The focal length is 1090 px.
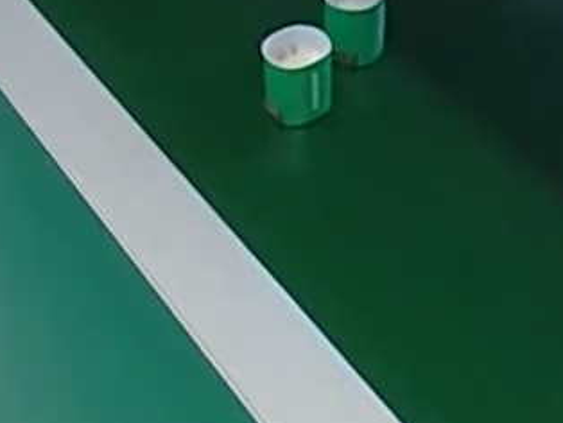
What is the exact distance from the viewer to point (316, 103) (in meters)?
0.497

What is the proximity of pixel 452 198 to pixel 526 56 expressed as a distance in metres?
0.083

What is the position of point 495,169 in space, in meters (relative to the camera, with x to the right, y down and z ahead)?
(0.103, -0.020, 0.532)

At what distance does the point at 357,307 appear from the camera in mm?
533

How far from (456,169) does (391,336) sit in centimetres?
8.6

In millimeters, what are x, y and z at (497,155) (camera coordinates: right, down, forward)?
(104, -27, 533)

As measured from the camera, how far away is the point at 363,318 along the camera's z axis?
531 mm

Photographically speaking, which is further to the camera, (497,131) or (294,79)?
(497,131)

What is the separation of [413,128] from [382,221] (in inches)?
1.89

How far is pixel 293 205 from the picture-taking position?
543 mm

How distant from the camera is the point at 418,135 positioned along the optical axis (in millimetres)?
537

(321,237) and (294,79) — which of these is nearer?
(294,79)

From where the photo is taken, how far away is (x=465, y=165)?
0.533 metres

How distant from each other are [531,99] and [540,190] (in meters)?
0.046

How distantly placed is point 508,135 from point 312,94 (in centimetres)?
10.6

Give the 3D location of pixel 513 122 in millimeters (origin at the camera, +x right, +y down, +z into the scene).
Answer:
(112, -43, 536)

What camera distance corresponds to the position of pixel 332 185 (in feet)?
1.771

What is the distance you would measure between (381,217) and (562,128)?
0.319 ft

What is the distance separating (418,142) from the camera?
1.759 feet

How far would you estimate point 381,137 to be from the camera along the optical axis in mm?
540

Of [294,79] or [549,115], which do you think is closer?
[294,79]
